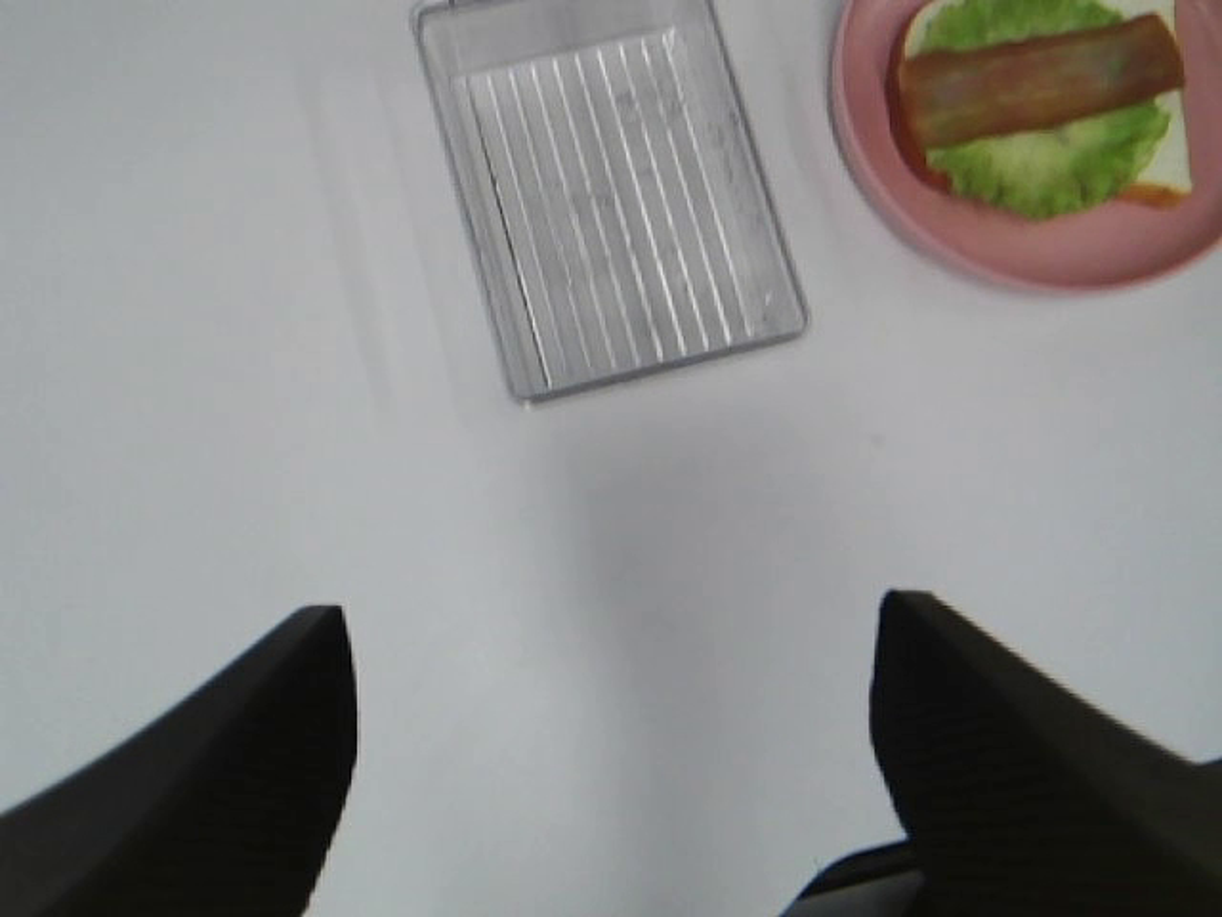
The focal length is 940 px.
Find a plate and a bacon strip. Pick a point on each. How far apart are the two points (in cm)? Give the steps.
Plate: pixel (1121, 243), depth: about 44.6 cm
Bacon strip: pixel (1037, 85), depth: about 43.4 cm
Offset across the image: about 8.3 cm
Depth offset = 44.6 - 43.4 = 1.2 cm
Distance = sqrt(offset across the image^2 + depth offset^2) = sqrt(8.3^2 + 1.2^2) = 8.4 cm
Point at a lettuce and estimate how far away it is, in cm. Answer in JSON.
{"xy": [1033, 172], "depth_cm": 43.3}
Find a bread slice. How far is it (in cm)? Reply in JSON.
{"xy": [1165, 182], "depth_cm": 43.5}
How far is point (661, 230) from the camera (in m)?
0.453
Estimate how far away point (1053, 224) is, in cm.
44.9
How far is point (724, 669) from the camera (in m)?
0.420
